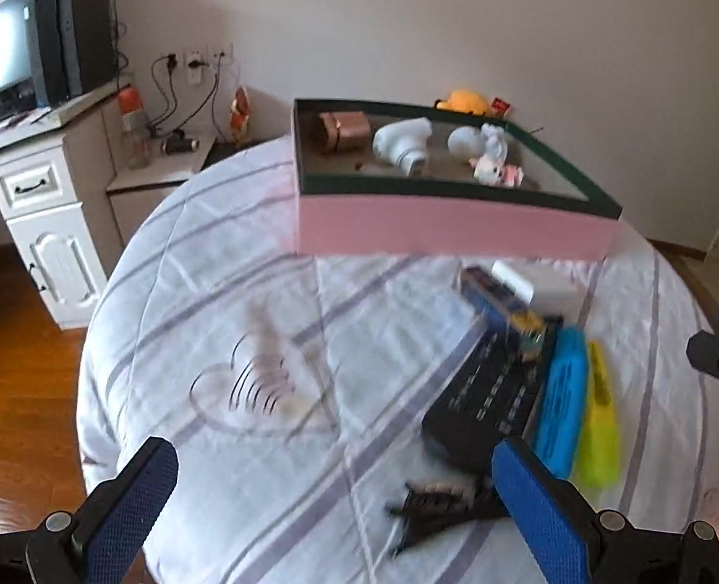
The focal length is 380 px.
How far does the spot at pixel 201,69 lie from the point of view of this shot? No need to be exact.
From where the picture was taken, the spot at pixel 201,69 is about 107 cm away.

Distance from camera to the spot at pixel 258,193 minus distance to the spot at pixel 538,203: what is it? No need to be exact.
Depth-wise, the spot at pixel 258,193 exceeds the spot at pixel 538,203 by 6 cm.

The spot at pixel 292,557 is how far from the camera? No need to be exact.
The scene depth at the spot at pixel 292,557 is 12 cm.

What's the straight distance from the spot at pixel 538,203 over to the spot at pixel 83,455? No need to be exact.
The 3D distance between the spot at pixel 538,203 and the spot at pixel 83,455 comes to 42 cm.

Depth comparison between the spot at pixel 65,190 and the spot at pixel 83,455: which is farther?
Between the spot at pixel 65,190 and the spot at pixel 83,455, the object deeper in the scene is the spot at pixel 65,190.

